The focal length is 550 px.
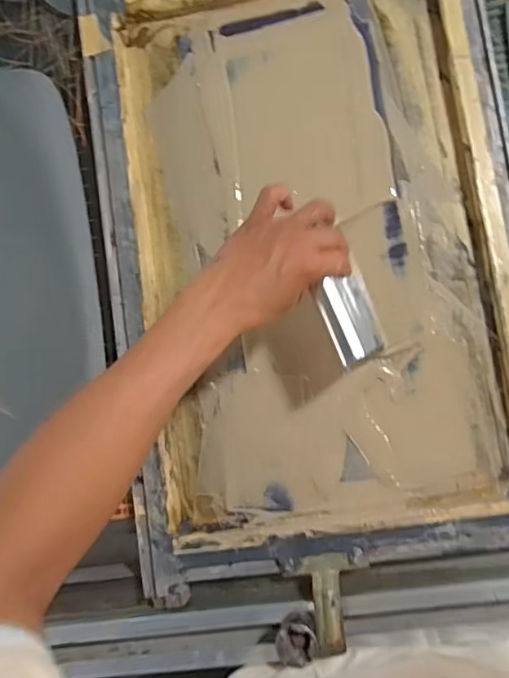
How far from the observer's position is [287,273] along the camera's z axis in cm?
42.5

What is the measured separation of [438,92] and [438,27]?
2.62 inches

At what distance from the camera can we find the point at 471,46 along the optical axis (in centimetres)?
49.9

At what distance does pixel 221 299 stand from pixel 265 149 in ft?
0.807

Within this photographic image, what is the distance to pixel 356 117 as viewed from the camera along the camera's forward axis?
554mm

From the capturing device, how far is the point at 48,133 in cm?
62.1

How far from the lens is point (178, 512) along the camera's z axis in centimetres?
58.6

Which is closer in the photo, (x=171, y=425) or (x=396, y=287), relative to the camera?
(x=396, y=287)

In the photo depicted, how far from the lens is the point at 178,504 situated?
587 mm

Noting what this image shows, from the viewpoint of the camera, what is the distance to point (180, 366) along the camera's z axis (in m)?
0.397

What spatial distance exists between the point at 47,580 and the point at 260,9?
56.4cm

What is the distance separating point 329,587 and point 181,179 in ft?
1.445

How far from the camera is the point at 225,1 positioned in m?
0.578

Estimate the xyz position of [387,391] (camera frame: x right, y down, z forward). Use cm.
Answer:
(13.5, 5.1, 54.6)

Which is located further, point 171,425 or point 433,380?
point 171,425

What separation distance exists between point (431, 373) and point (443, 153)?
0.226m

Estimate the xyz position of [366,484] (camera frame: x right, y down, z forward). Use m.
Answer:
(0.113, 0.143, 0.551)

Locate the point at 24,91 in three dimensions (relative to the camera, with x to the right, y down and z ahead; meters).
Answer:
(-0.253, -0.277, 0.622)

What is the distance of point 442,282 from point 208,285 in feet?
0.839

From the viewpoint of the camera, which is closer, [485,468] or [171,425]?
[485,468]

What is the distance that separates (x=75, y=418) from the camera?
36.3cm
